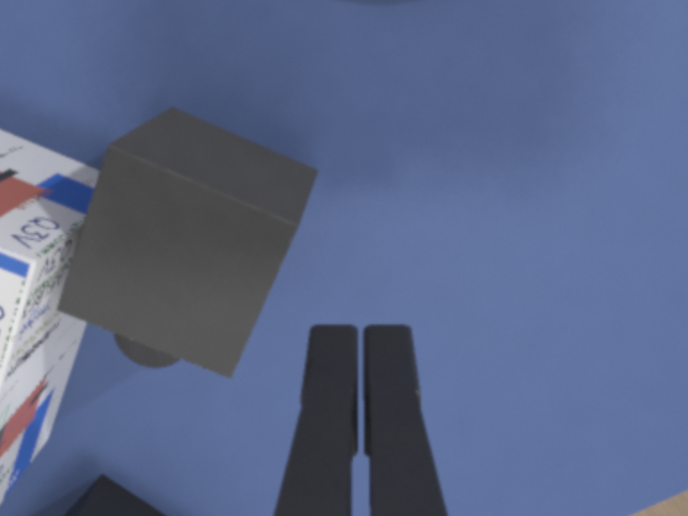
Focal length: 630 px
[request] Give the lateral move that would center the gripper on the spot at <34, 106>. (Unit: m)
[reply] left 0.098 m
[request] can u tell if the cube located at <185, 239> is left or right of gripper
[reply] left
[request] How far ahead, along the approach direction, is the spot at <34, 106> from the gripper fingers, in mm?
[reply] approx. 78 mm
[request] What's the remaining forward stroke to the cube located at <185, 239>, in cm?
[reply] approx. 2.9 cm
